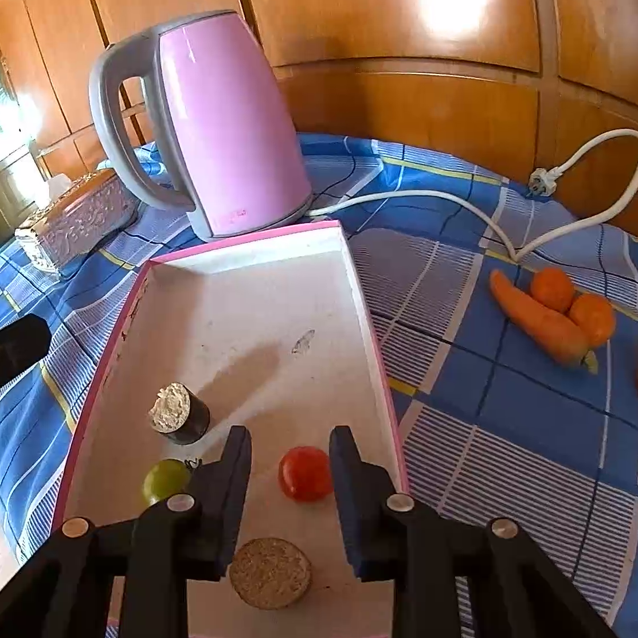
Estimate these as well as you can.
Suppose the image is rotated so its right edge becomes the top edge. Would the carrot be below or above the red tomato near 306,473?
above
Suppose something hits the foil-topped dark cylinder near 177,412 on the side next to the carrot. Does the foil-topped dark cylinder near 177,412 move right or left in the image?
left
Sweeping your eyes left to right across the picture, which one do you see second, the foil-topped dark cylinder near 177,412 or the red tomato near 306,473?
the red tomato
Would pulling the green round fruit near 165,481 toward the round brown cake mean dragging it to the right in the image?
yes
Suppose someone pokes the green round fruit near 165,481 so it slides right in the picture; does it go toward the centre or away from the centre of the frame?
toward the centre
